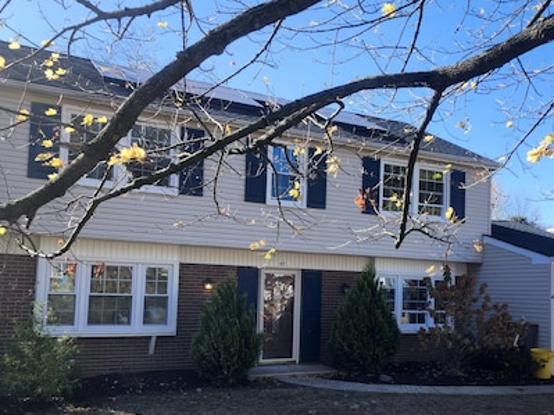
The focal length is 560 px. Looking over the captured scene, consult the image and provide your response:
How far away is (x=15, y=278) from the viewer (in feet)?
33.6

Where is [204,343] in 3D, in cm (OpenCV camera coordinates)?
(-134, 255, 1046)

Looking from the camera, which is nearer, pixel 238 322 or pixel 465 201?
pixel 238 322

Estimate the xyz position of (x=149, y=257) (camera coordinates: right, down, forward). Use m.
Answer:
(-2.53, 1.02, 11.43)

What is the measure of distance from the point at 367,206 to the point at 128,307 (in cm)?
584

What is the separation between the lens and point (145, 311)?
11330mm

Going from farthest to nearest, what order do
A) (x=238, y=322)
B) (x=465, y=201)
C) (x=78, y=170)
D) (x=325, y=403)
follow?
(x=465, y=201) → (x=238, y=322) → (x=325, y=403) → (x=78, y=170)

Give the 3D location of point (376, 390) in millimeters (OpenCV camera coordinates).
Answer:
(1883, 3461, 10220)

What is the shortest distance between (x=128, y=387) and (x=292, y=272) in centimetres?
447

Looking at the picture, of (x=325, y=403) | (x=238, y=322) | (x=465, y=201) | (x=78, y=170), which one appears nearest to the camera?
(x=78, y=170)

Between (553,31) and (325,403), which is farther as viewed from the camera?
(325,403)

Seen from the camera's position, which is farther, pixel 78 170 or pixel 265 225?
pixel 265 225

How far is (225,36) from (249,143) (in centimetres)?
152

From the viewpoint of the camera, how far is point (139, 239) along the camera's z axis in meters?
11.1

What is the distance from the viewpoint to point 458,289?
12393mm

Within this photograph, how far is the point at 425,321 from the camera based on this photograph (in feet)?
45.5

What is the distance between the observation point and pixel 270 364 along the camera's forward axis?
12.3m

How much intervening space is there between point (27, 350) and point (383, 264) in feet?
26.6

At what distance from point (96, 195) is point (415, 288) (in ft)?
37.1

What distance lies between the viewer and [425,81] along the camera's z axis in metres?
3.73

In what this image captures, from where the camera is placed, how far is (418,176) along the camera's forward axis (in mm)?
13749

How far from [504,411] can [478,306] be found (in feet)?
18.6

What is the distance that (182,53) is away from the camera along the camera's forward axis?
3.30m
